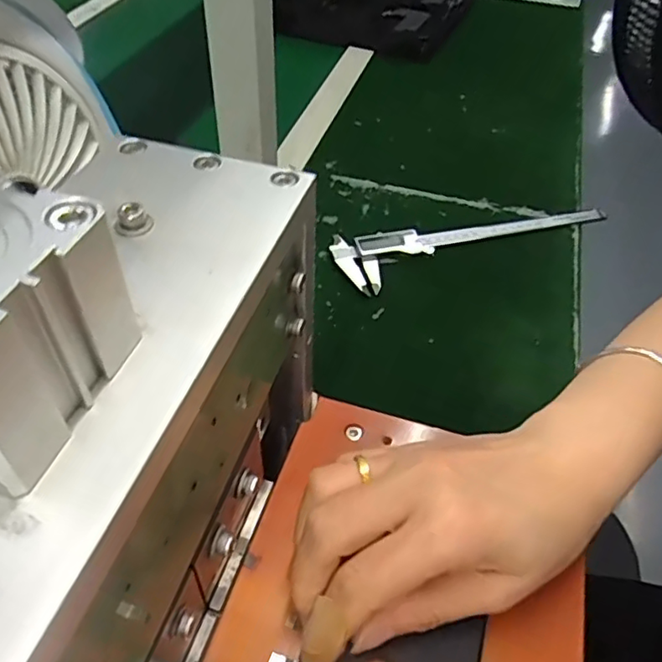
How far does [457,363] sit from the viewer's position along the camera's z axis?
483mm

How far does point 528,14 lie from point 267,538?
1.05 meters

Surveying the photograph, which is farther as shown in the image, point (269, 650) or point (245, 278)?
point (269, 650)

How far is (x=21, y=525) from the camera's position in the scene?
0.402ft

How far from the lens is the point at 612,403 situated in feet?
0.88

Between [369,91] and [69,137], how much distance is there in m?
0.47

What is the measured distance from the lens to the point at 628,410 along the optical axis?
0.26 meters

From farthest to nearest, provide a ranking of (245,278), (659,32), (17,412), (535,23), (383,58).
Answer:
(535,23), (383,58), (659,32), (245,278), (17,412)

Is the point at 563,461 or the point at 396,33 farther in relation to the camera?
the point at 396,33

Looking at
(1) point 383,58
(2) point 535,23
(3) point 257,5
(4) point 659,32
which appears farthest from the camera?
(2) point 535,23

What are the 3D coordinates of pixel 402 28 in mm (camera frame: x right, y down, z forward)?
(105, -443, 875)

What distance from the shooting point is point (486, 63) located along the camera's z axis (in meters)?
0.89

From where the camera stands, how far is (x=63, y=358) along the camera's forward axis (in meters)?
0.13

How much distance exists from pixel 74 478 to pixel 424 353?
1.233ft

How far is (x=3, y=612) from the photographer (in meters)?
0.11

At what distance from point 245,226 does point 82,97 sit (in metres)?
0.28

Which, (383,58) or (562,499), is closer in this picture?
(562,499)

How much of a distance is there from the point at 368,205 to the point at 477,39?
48.5 cm

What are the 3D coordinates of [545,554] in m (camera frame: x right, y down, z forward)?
(0.079, 0.082, 0.219)

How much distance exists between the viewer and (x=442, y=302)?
0.52 metres

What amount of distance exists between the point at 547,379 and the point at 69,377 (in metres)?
0.41

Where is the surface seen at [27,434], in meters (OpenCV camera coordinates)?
(-0.062, 0.021, 0.123)

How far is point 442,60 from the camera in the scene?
0.87 m
